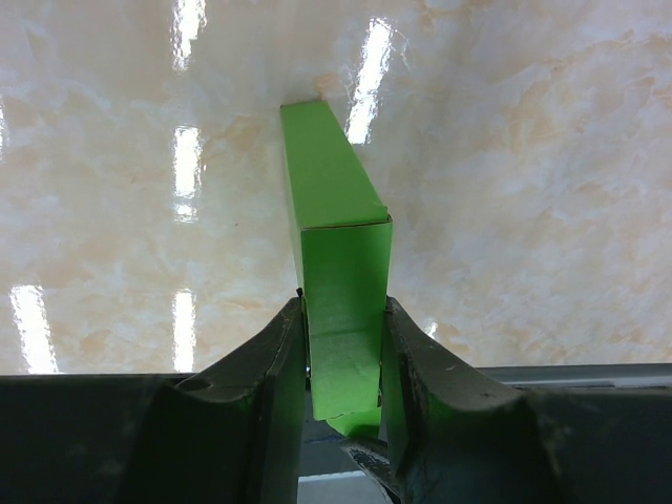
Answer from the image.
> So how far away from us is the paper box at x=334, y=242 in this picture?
10.7cm
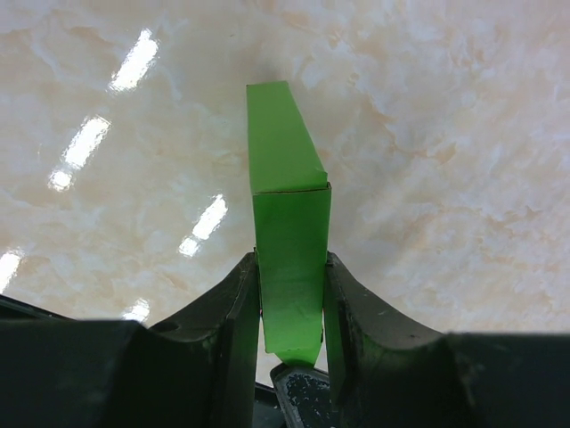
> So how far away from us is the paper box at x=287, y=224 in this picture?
11.2cm
